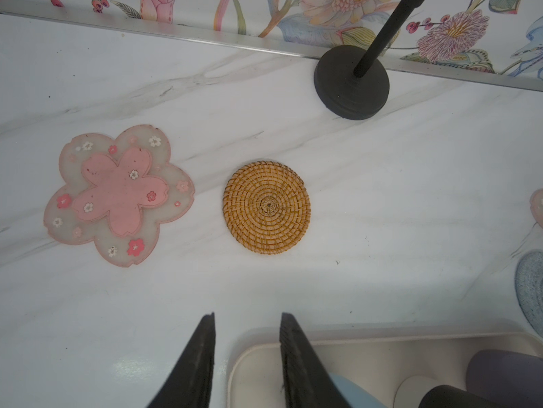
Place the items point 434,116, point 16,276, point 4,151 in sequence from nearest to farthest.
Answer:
point 16,276
point 4,151
point 434,116

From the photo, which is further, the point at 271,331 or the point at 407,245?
the point at 407,245

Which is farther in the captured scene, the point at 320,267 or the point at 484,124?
the point at 484,124

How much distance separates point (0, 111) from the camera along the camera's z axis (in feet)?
0.76

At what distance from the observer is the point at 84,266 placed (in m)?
0.22

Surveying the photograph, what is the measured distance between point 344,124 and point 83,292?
36.9cm

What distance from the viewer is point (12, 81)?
0.24m

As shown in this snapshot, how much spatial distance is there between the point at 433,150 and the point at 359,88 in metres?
0.14

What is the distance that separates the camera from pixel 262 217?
0.888 feet

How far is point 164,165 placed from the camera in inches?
10.29

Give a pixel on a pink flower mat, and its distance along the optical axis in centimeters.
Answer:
(118, 194), 24.1 centimeters

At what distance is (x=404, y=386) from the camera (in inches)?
10.40

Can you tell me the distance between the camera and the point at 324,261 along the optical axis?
0.924 ft

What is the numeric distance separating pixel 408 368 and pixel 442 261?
0.13 metres

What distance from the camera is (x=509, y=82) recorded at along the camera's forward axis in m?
0.46

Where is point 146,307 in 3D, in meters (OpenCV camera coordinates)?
(-0.129, 0.099, 0.226)

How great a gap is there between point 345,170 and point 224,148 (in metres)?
0.16

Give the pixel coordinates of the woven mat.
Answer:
[267, 206]

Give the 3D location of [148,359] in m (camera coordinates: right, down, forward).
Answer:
(-0.122, 0.142, 0.216)
